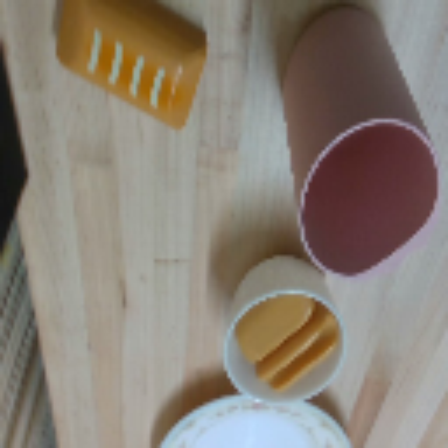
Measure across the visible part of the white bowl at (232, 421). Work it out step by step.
Real span ≈ 16.7 cm
Opposite edges: (180, 421), (334, 421)
Span in pixels = 334 − 180 = 154 px
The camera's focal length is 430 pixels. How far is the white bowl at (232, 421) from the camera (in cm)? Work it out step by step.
Distance from the camera = focal length × real span ÷ span in pixels = 430 × 16.7 ÷ 154 = 46.6 cm
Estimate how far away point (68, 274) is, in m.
0.404
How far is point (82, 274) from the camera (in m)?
0.404
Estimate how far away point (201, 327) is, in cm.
43.6
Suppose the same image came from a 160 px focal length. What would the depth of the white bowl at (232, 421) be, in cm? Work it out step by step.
Distance from the camera = focal length × real span ÷ span in pixels = 160 × 16.7 ÷ 154 = 17.4 cm
